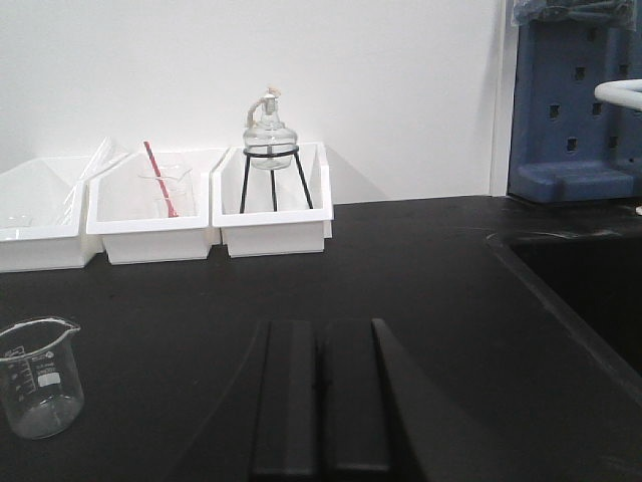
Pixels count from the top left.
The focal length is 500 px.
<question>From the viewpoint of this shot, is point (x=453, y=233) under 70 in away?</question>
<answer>Yes</answer>
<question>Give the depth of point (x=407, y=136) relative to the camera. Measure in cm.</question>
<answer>84.3 cm from the camera.</answer>
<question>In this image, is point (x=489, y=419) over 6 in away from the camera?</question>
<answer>Yes</answer>
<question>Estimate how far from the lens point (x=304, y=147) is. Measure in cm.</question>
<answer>It's about 82.8 cm away.</answer>
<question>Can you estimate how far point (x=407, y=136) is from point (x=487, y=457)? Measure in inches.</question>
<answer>Roughly 31.8 in in a straight line.</answer>
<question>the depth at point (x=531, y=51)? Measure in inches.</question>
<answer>Looks like 30.6 in.</answer>
